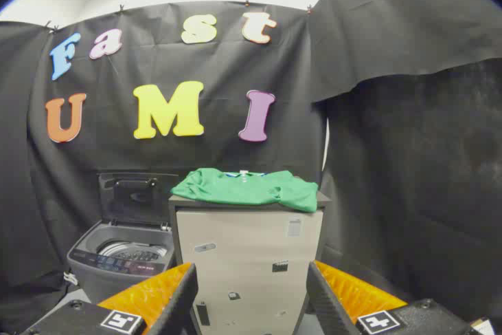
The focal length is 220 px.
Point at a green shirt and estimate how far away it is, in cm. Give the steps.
Position in the image: (211, 186)
Edges: (184, 180), (316, 193)
Size in pixels = √((316 - 184)² + (193 - 180)²) = 133 px
True size ≈ 33.8 cm
Depth = focal length · true size / size in pixels = 220 · 33.8 / 133 = 55.9 cm
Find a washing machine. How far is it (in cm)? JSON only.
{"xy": [120, 253], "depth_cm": 69.0}
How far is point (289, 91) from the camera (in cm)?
104.7
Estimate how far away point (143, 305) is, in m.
0.085
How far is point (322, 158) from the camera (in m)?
1.077
